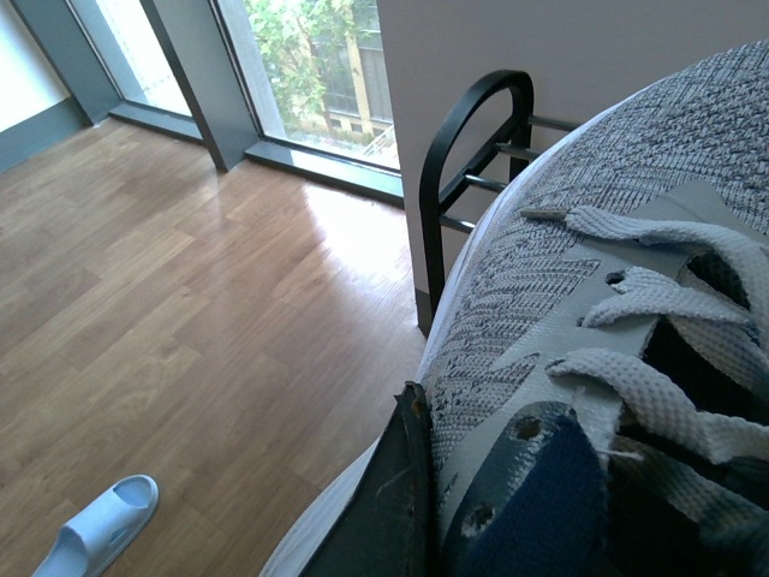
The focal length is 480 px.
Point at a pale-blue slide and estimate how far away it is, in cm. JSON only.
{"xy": [101, 530], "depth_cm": 79.8}
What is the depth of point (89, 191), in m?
1.79
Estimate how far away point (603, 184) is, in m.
0.11
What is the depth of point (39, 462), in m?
0.98
